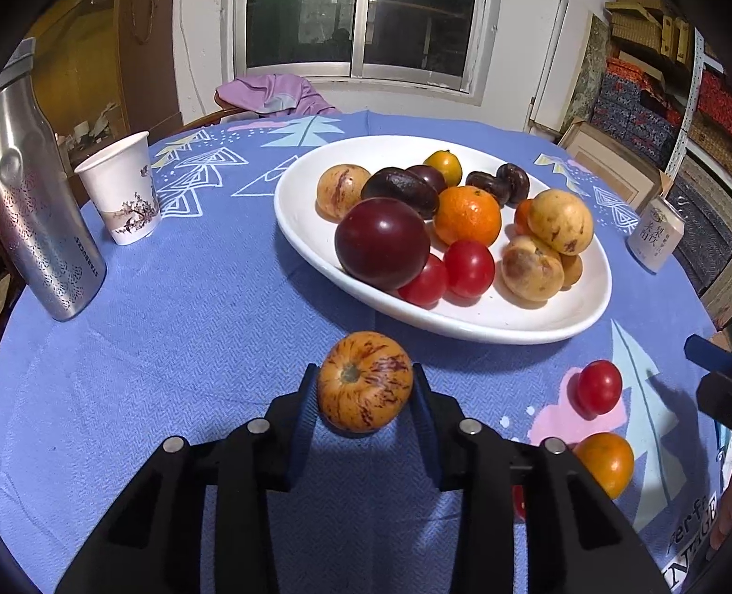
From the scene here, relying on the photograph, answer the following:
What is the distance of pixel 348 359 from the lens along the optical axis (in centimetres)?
10.7

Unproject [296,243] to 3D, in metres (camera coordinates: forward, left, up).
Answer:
(0.136, 0.034, 0.026)

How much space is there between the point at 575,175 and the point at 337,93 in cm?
104.7

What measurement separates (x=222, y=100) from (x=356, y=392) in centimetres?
109.1

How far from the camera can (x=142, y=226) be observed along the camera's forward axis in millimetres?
188

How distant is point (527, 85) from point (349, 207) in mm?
1497

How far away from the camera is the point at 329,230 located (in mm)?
193

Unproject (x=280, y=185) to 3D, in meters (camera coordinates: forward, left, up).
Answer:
(0.178, 0.058, 0.076)

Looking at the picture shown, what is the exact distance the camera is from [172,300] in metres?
0.154

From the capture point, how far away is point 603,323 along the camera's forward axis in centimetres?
17.0

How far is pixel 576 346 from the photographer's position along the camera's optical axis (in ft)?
0.506

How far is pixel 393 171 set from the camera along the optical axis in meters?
0.157

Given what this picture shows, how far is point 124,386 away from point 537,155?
2.041 ft

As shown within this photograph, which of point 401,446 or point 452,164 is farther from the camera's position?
point 452,164

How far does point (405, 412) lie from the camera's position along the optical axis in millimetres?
124

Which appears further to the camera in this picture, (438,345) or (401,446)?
(438,345)

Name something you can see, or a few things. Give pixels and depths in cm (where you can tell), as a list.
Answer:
- paper cup (122, 190)
- purple cloth (274, 94): 76.2 cm
- white oval plate (531, 321): 15.2 cm
- steel bottle (35, 213)

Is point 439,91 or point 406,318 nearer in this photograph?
point 406,318
